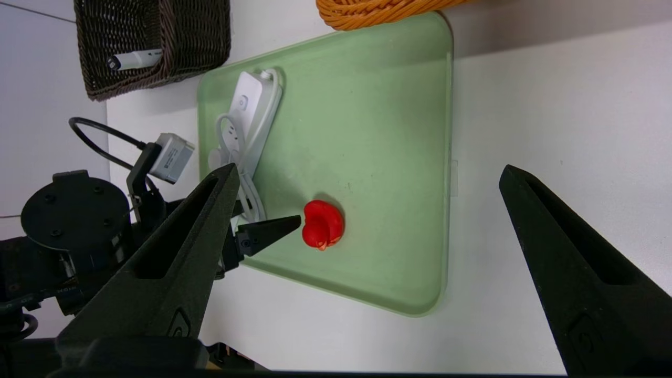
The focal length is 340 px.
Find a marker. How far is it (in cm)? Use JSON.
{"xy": [134, 58], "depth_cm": 36.1}
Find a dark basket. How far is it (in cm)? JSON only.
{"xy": [178, 48], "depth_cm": 38.6}
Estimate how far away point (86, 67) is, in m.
0.55
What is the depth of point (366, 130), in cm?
33.5
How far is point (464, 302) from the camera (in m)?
0.28
